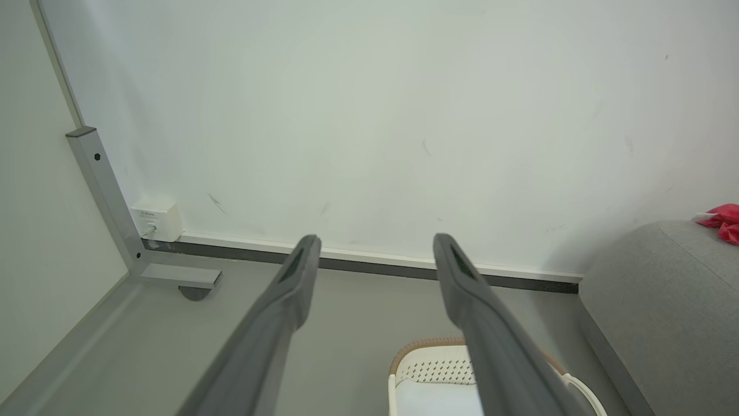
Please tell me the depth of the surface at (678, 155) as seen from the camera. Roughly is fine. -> 583 millimeters
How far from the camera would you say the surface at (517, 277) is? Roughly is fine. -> 775 millimeters
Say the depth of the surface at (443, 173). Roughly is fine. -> 630 millimeters
